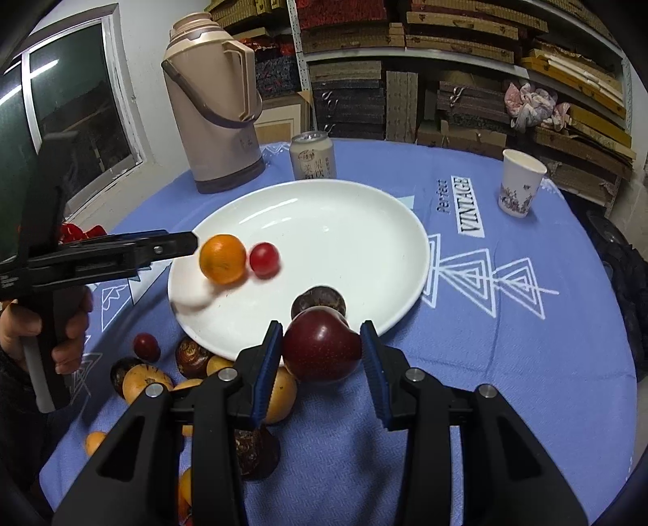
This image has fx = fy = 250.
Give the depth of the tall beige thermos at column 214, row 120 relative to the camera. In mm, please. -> 338 mm
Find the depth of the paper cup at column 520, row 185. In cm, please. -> 24.2 cm
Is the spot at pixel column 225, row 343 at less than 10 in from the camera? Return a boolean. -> true
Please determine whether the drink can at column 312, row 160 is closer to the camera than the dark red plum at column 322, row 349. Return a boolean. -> false
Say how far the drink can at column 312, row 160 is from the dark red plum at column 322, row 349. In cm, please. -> 28.0 cm
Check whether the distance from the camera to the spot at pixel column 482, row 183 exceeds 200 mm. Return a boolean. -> true
